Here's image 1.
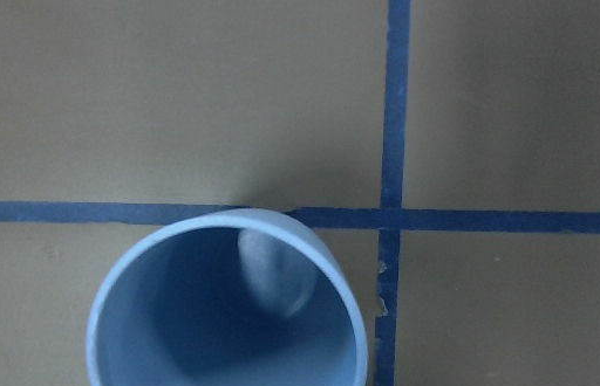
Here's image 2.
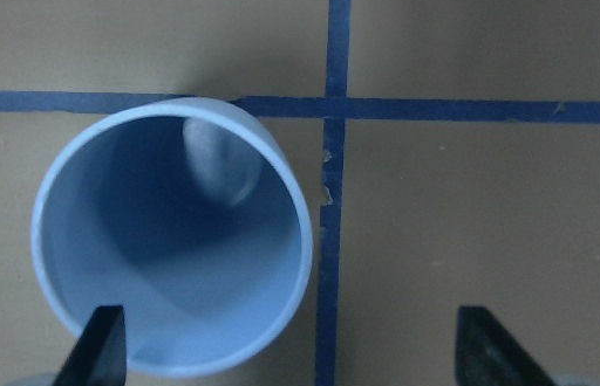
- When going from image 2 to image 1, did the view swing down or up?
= up
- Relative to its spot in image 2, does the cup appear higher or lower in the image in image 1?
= lower
